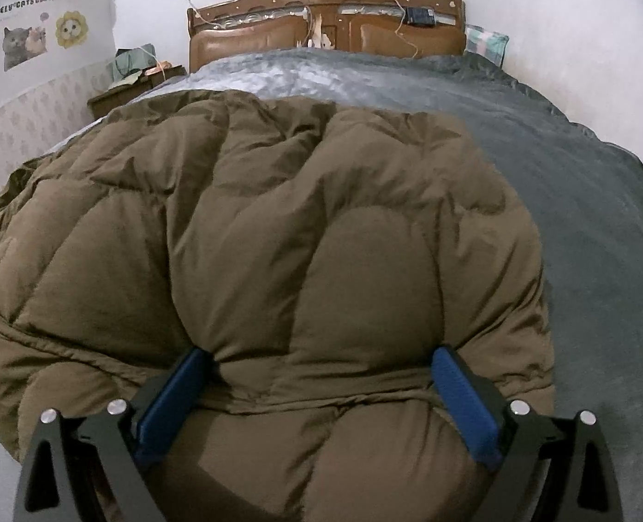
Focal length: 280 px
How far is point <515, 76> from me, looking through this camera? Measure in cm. 87.4 centimeters
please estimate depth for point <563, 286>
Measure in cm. 15.1 centimeters
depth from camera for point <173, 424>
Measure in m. 0.071 meters
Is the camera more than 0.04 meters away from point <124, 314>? yes
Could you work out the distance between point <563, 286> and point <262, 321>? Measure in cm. 20.6 centimeters
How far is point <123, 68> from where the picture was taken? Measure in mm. 1284 millimeters
